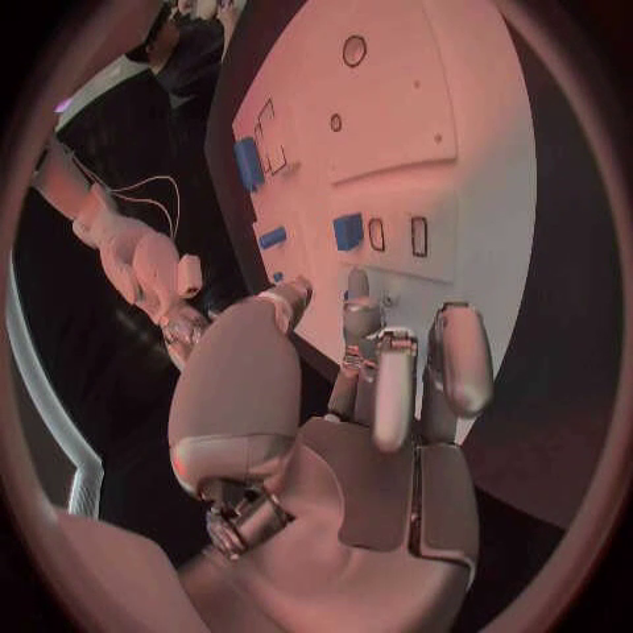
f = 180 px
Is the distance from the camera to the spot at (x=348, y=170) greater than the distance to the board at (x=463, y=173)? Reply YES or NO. YES
